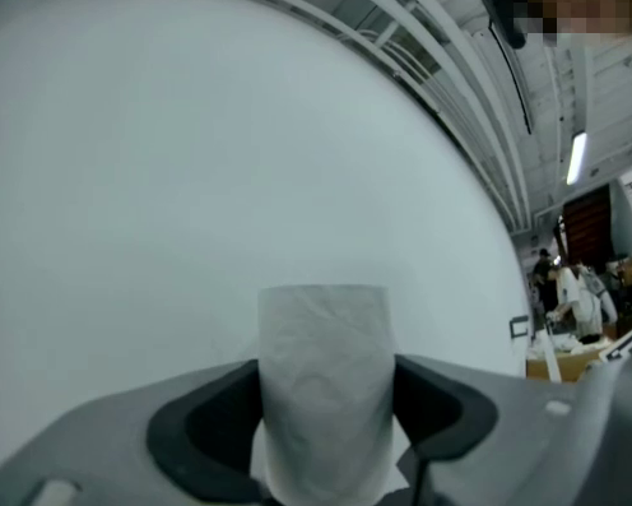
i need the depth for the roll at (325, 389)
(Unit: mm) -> approximately 79 millimeters
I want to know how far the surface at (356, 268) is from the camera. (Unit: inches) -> approximately 9.3 inches
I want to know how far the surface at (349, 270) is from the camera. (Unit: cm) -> approximately 22.9 centimeters
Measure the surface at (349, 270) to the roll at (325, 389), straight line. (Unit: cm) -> approximately 16.1 centimeters
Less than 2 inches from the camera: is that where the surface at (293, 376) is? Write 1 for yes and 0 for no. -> 0
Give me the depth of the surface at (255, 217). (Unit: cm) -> approximately 18.3 centimeters
